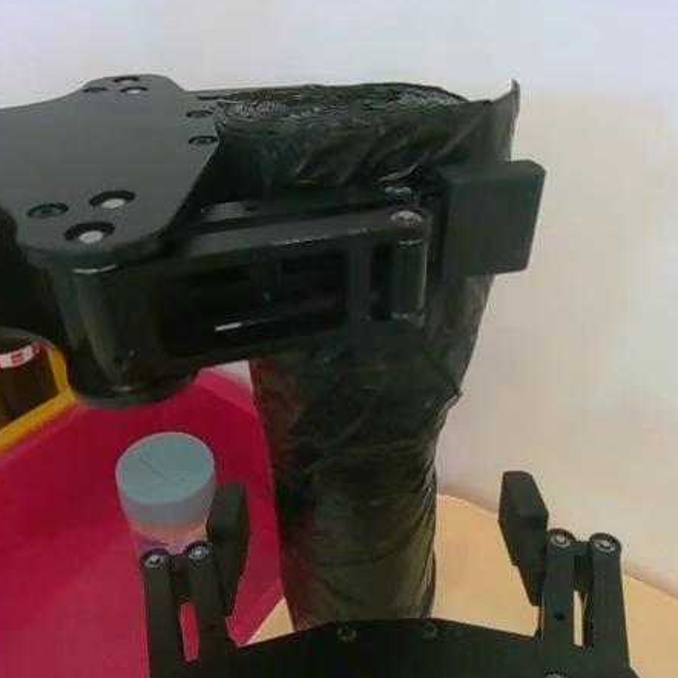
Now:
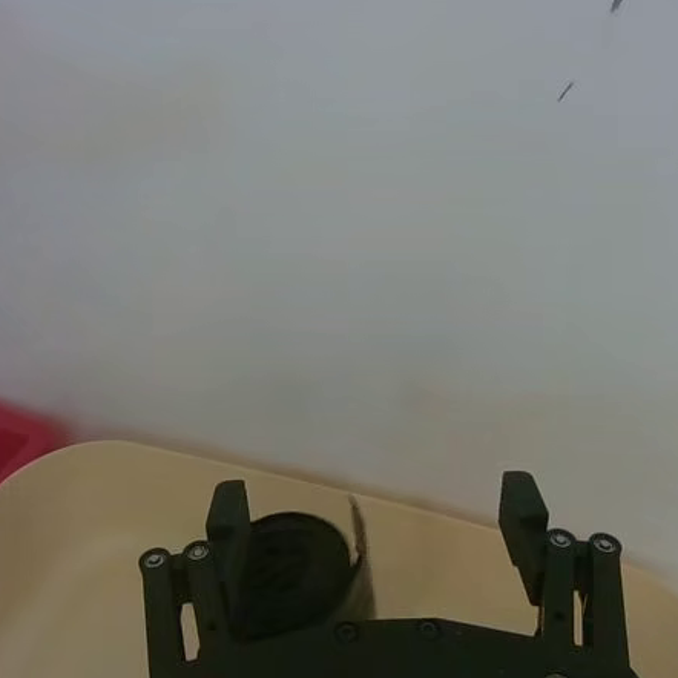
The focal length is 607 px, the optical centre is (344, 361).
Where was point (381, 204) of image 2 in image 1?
out of view
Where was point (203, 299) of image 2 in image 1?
[609, 386]
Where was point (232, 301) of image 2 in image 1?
[644, 395]
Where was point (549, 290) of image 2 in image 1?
out of view
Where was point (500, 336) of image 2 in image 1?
out of view
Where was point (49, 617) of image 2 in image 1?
hidden
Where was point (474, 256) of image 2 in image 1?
out of view
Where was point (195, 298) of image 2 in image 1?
[600, 383]
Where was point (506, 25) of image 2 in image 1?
out of view
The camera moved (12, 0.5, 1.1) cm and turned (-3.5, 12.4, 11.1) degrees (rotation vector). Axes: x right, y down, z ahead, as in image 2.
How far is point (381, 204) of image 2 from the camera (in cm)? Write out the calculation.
Same point in image 1: out of view, so can't triangulate
Estimated depth ≈ 22.3 cm
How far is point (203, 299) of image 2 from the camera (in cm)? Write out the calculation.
Same point in image 1: (609, 386)
Lens distortion: small
Corrected for the turn = (609, 386) rotated by (3.5, -12.4, -11.1) degrees = (461, 313)
Parallax in x = 461 - 203 = 258 px
Pixels from centre = 461 - 344 = 117 px
Depth = (focal length * move right - pixels from centre * move ahead) / parallax = (607 * 12 - 117 * 1.1) / 258 = (7284 - 128.7) / 258 = 7155.3 / 258 = 27.7 cm
